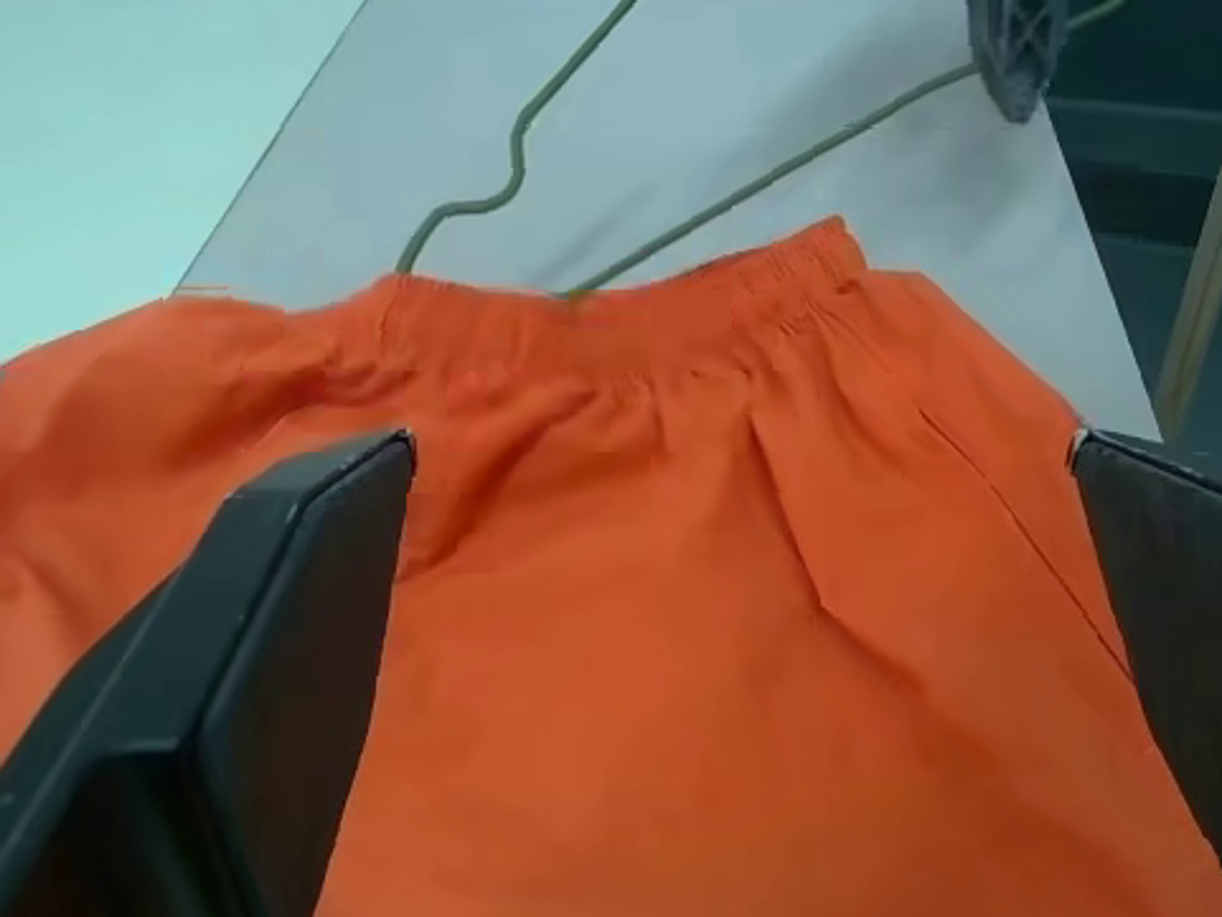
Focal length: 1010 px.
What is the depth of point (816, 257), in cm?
33.6
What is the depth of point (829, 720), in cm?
25.4
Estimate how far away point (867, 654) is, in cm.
26.3
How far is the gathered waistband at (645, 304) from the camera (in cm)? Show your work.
Physical size ≈ 17.4 cm
Endpoints: (373, 340), (855, 278)
Size in the image = √((855 − 373)² + (340 − 278)²) = 486 px
Depth = focal length × physical size / size in the image = 1010 × 17.4 / 486 = 36.2 cm
